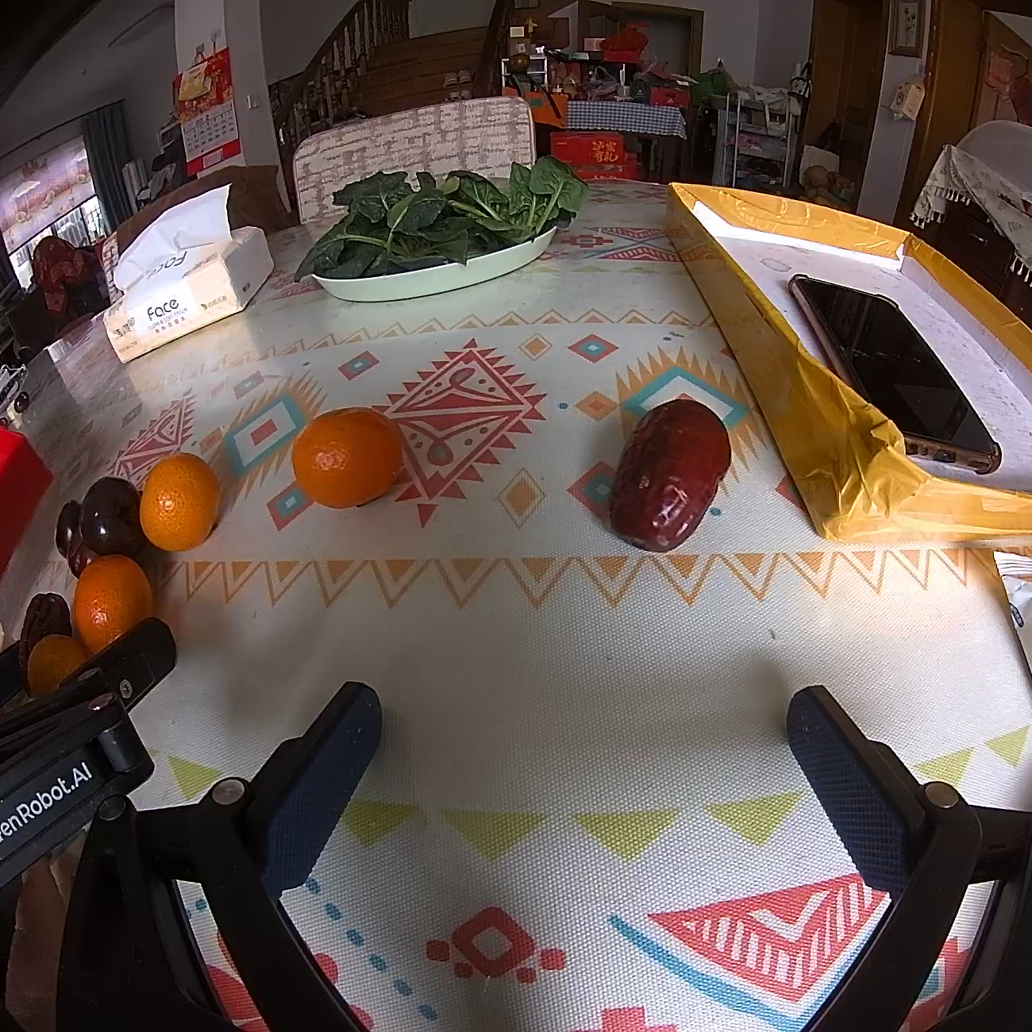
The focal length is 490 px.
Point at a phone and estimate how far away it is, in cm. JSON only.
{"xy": [894, 374], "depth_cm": 18.4}
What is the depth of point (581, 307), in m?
0.232
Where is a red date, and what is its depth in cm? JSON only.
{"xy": [669, 485], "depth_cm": 12.4}
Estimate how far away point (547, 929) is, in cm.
8.2
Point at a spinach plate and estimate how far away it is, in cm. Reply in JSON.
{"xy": [431, 256], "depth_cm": 21.9}
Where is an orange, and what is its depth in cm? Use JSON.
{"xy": [346, 457], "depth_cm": 13.0}
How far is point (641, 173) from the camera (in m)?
2.301
